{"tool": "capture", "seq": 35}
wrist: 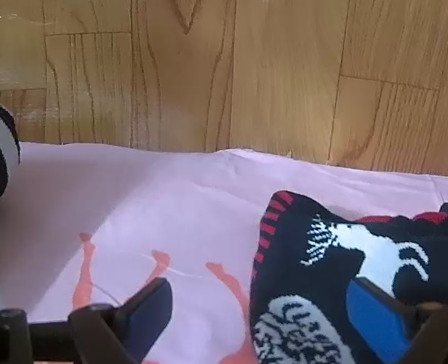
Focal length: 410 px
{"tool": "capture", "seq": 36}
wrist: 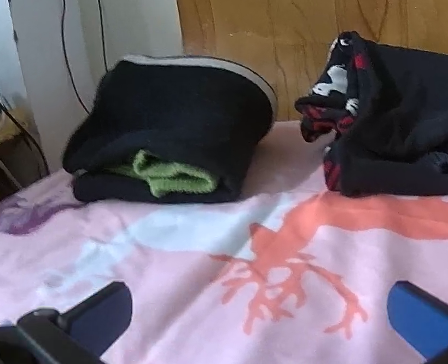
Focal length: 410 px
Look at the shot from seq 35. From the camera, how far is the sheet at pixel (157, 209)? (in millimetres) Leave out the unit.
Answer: 254
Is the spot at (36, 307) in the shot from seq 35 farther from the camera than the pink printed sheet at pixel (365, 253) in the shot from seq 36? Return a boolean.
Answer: False
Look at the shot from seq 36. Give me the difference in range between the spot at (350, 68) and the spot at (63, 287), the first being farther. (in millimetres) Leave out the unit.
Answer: 109
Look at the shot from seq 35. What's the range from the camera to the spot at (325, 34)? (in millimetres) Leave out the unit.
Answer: 280
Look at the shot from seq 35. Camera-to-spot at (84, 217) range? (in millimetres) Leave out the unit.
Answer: 245
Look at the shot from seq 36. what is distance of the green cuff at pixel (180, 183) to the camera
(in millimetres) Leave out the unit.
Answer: 314
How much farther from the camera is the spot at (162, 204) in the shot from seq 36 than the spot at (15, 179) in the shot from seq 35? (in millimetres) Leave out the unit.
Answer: 48
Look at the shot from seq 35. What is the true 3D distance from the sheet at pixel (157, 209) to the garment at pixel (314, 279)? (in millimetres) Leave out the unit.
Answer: 117
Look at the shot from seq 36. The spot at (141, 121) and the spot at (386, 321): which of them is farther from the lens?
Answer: spot at (141, 121)
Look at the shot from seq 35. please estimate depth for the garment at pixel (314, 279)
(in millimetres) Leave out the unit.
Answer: 175
